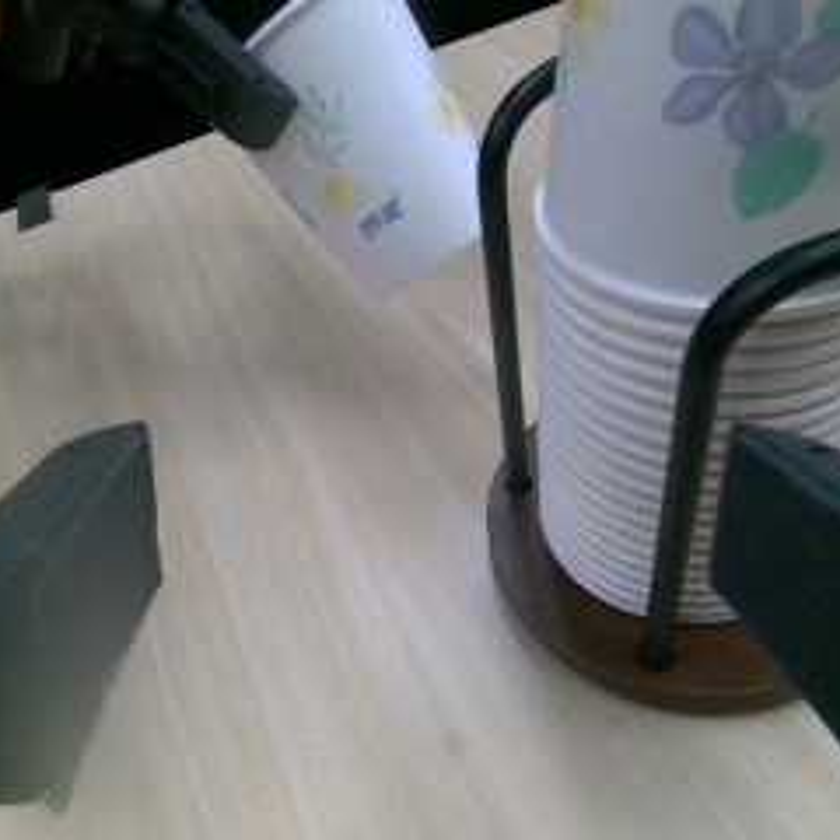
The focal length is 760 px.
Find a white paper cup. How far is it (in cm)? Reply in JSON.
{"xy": [369, 162], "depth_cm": 21.9}
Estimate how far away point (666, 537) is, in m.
0.146
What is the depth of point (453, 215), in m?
0.226
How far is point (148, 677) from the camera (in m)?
0.224
